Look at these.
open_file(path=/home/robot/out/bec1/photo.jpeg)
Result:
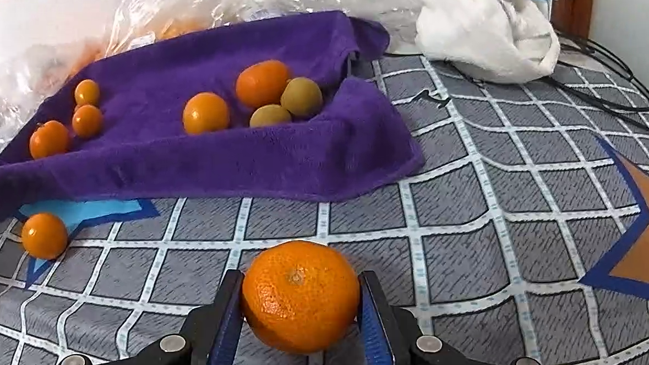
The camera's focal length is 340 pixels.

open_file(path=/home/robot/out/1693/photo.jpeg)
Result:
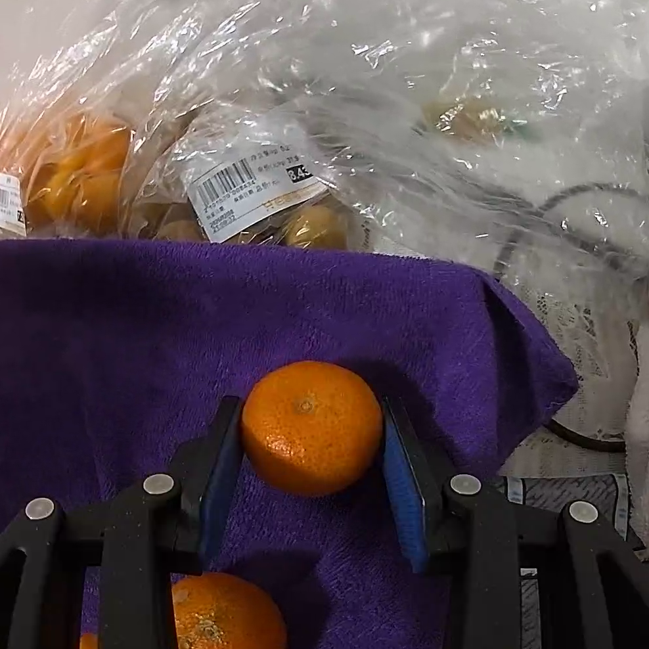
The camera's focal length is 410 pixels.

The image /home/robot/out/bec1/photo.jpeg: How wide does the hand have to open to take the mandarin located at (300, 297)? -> 3.8 cm
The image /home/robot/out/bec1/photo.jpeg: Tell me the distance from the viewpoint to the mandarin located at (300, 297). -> 9.9 cm
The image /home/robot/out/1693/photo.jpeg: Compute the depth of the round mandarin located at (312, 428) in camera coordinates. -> 9.8 cm
